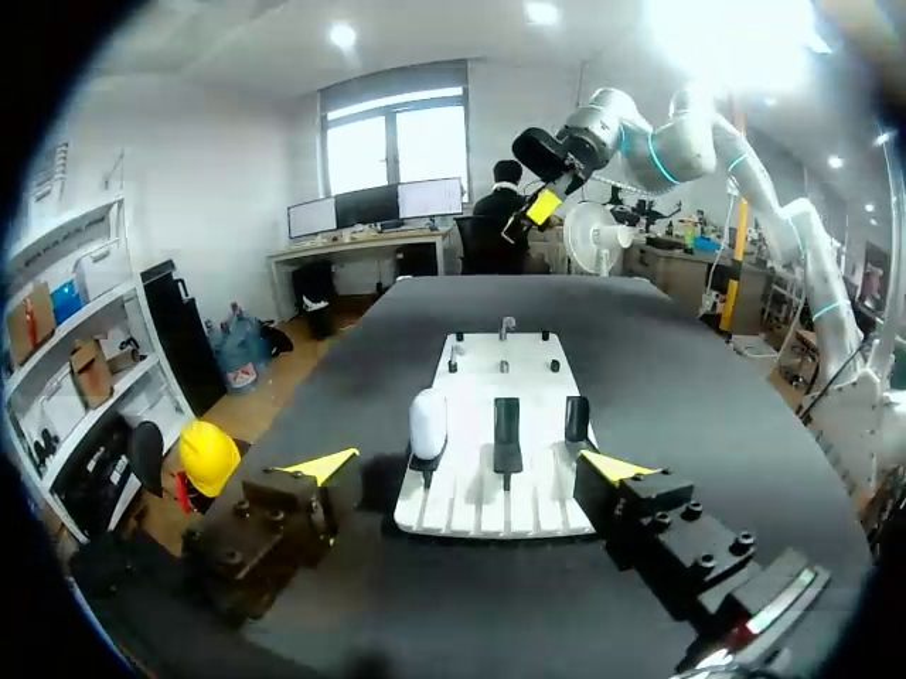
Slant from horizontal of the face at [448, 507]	0°
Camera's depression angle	26°
